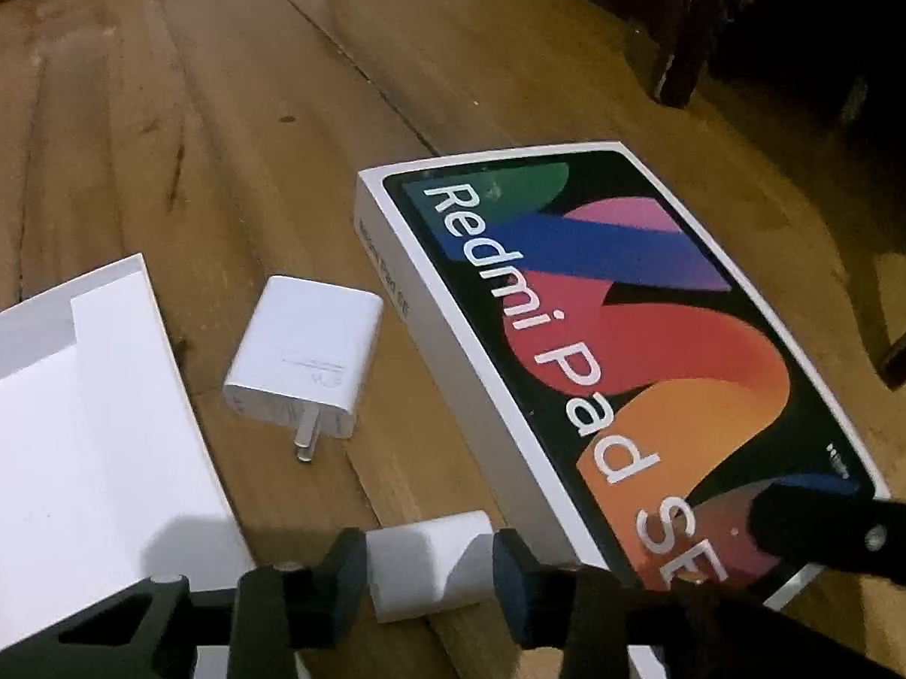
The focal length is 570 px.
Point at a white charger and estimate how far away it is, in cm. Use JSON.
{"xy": [300, 365], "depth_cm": 21.4}
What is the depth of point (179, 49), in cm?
39.0
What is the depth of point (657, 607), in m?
0.09
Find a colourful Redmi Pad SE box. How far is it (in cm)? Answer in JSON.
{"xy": [626, 392], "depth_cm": 21.1}
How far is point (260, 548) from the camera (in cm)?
20.3
